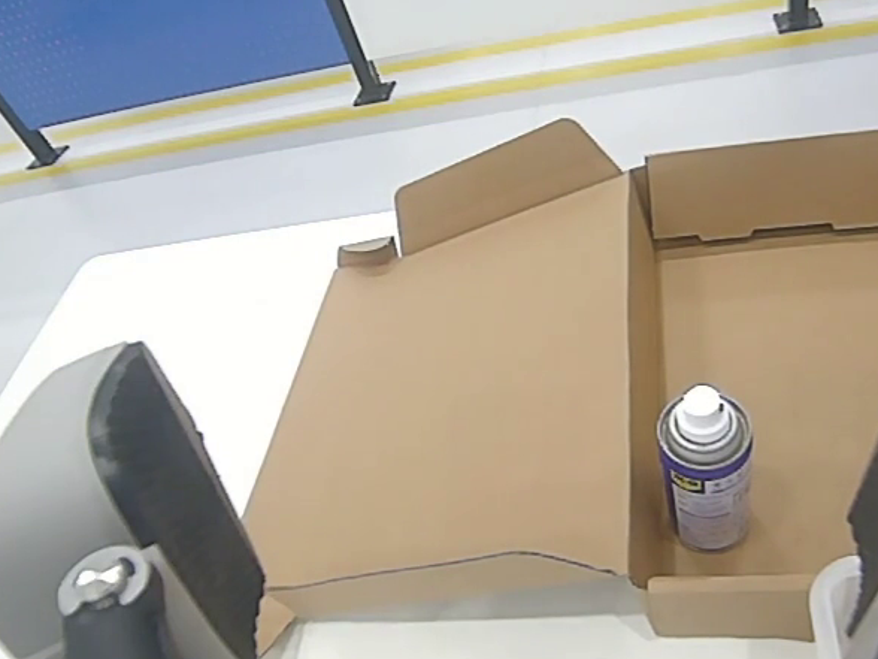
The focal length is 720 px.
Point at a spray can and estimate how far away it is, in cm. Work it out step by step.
Location: (704, 435)
Edges: (663, 473), (748, 462)
Size in pixels = sqrt((748 - 663)**2 + (473 - 462)**2) = 86 px
Actual size ~ 3.9 cm
Distance from the camera = focal length * actual size / size in pixels = 720 * 3.9 / 86 = 32.7 cm
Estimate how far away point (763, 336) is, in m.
0.476
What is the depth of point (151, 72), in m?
2.616
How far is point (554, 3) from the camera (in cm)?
235.5
